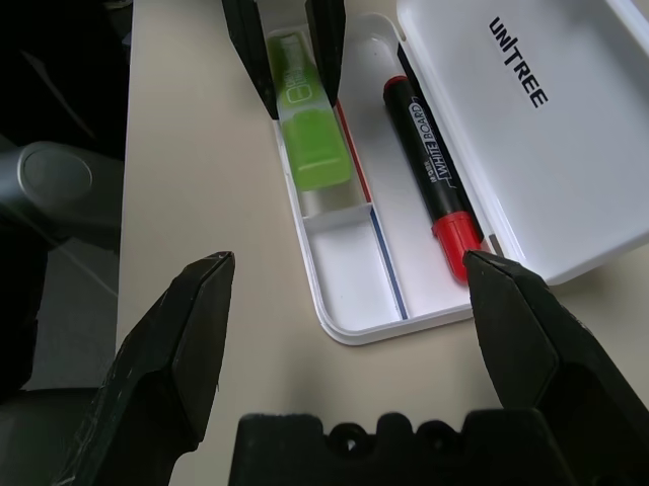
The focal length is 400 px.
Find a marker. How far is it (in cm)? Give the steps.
Pixel: (453, 227)
Edge pixels: (418, 184), (450, 172)
Span in pixels = √((450 - 418)² + (184 - 172)²) = 34 px
True span ≈ 1.7 cm
Distance from the camera = focal length · true span / span in pixels = 400 · 1.7 / 34 = 20.0 cm
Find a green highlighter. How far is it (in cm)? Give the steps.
Pixel: (318, 154)
Edge pixels: (279, 117), (330, 104)
Span in pixels = √((330 - 279)² + (117 - 104)²) = 53 px
True span ≈ 2.5 cm
Distance from the camera = focal length · true span / span in pixels = 400 · 2.5 / 53 = 18.9 cm
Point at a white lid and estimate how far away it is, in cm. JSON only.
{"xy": [558, 171], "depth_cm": 15.3}
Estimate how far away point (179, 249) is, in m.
0.208
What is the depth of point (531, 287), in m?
0.092
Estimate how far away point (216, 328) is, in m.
0.105
